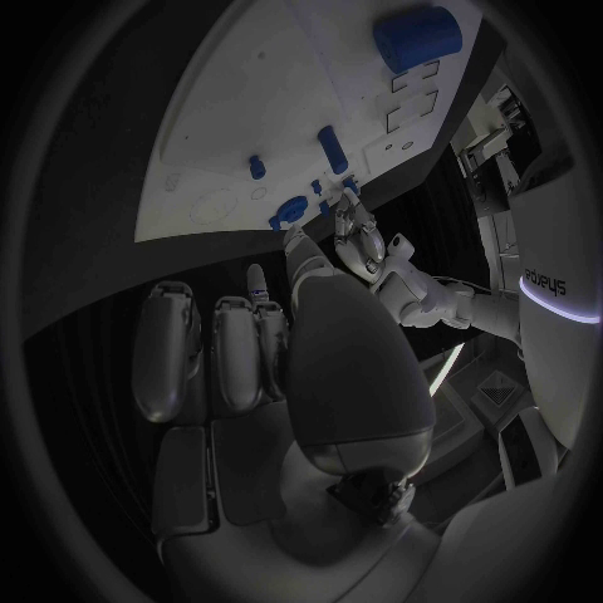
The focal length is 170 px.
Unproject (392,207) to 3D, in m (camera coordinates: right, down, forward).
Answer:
(0.772, -0.604, 1.168)

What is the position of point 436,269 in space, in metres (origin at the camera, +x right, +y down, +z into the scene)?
(1.119, -0.201, 1.080)

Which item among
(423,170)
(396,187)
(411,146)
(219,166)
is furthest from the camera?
(396,187)

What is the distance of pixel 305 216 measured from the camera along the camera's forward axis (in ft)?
1.282

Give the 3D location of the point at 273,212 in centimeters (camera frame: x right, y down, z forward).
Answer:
(-4.4, -12.8, 29.0)

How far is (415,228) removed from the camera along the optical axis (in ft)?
3.666

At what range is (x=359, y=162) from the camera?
0.760 ft

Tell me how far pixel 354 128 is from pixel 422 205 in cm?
135.7

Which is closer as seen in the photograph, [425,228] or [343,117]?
[343,117]

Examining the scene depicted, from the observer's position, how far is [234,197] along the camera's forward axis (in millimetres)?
190

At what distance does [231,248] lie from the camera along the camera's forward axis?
13.75 inches

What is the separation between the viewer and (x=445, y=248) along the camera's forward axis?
1.003 metres

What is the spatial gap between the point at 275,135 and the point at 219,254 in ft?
0.910

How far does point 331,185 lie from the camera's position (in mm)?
285

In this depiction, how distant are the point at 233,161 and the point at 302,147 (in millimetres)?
69

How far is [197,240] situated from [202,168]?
0.510ft

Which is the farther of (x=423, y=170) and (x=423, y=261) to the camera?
(x=423, y=261)

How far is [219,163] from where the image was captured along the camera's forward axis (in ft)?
0.369

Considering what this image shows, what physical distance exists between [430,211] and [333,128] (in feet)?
4.638

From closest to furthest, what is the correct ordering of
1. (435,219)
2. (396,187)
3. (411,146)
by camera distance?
(411,146)
(396,187)
(435,219)

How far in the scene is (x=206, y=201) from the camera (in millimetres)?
166

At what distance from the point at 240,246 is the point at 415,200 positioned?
4.565ft
